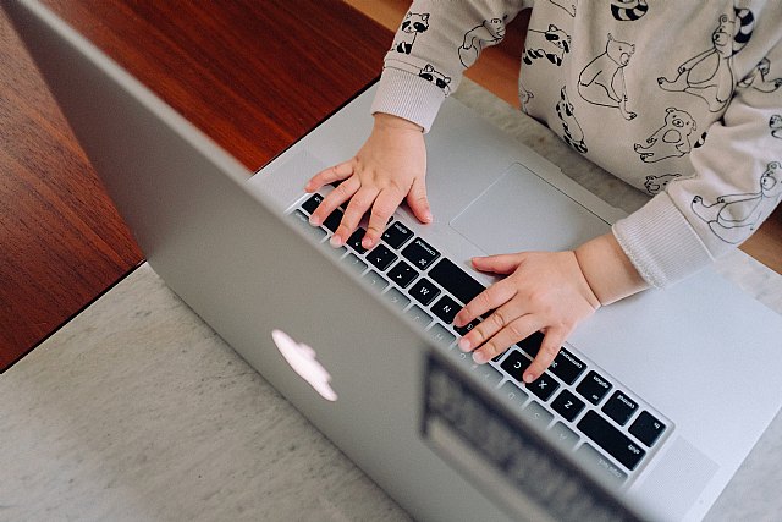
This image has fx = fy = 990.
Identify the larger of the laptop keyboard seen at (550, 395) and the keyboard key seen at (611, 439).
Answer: The laptop keyboard.
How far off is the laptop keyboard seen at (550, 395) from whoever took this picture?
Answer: 0.570 m.
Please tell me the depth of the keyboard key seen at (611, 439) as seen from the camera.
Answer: 0.556 m.
